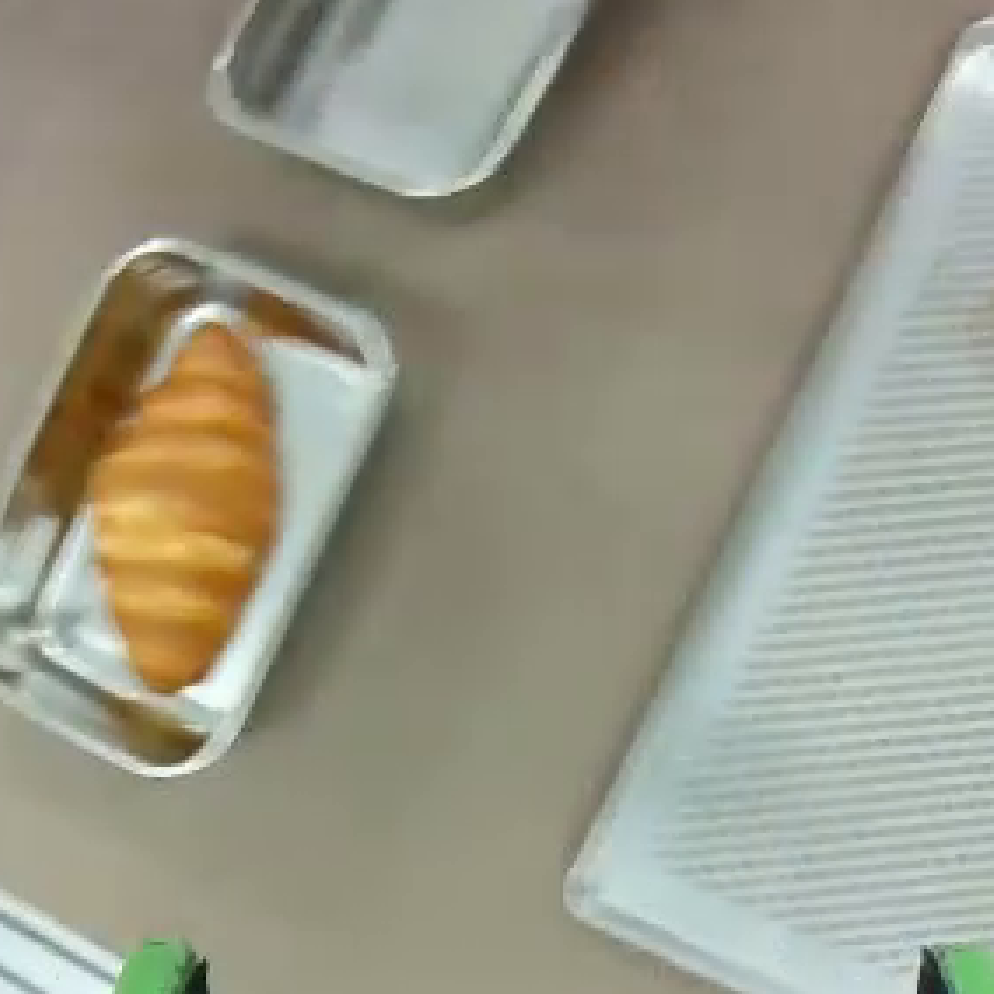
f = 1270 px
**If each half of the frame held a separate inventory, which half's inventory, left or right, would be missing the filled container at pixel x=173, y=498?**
right

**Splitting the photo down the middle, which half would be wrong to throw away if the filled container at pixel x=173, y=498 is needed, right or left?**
left

